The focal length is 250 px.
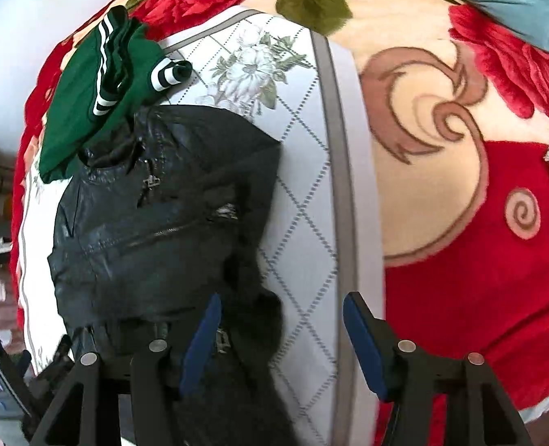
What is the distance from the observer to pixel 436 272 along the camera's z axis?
195mm

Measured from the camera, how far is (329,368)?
0.188 m

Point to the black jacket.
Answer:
(161, 216)

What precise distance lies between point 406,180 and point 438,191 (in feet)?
0.113

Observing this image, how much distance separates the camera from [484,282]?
17.1 centimetres

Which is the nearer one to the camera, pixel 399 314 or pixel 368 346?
pixel 368 346

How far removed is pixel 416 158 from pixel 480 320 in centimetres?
17.7

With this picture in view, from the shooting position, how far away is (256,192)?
23.1 cm

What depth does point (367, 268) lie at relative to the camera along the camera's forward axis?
19.9cm

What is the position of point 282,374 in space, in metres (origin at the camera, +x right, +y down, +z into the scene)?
(0.006, 0.143, 0.202)

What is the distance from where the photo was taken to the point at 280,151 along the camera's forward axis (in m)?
0.232

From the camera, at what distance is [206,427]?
0.513ft

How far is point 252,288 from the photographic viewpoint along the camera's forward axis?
0.218m

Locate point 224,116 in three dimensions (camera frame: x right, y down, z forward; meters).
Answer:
(-0.055, -0.115, 0.249)

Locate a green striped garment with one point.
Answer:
[92, 90]

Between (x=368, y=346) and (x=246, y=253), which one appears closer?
(x=368, y=346)

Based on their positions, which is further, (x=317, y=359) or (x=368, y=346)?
(x=317, y=359)

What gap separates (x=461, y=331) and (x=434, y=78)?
0.915ft

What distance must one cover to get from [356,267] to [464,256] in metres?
0.115
